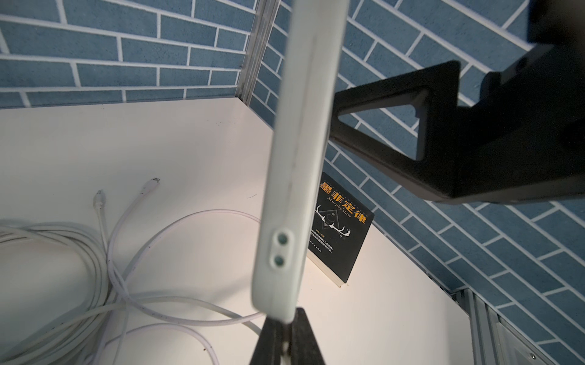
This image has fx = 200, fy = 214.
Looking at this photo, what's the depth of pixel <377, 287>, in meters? Roughly 0.347 m from the viewpoint.
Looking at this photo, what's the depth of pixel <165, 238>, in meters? Roughly 0.247 m from the viewpoint.
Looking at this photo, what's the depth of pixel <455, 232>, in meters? Roughly 0.425 m from the viewpoint.
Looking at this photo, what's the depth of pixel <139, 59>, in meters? Roughly 0.370 m from the viewpoint.
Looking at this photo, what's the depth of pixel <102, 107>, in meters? Roughly 0.322 m from the viewpoint.
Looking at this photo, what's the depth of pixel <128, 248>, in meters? Roughly 0.222 m from the viewpoint.
